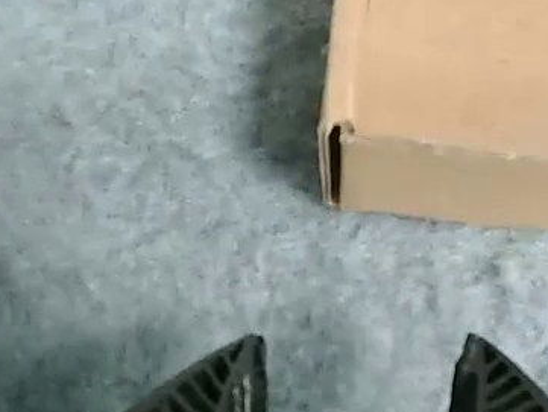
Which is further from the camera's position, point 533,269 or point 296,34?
point 296,34

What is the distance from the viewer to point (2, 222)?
175 millimetres

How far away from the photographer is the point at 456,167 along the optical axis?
138 millimetres

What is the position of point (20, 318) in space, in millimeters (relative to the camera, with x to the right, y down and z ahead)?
(-59, 26, 164)

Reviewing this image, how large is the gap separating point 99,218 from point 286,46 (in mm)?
69

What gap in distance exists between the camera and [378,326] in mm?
157

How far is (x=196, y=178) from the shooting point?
176 millimetres

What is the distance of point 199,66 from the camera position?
0.623ft

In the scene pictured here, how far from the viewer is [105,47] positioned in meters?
0.19

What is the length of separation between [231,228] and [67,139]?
5.1 cm

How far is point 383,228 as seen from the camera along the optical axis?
167mm

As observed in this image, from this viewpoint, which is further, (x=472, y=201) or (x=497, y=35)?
(x=497, y=35)

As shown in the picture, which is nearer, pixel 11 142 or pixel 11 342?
pixel 11 342

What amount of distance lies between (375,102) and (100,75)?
0.246 feet

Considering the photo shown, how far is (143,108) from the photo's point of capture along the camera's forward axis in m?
0.18

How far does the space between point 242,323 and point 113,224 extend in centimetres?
4.2

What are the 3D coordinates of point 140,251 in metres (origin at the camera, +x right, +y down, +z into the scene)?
(-0.032, 0.011, 0.169)
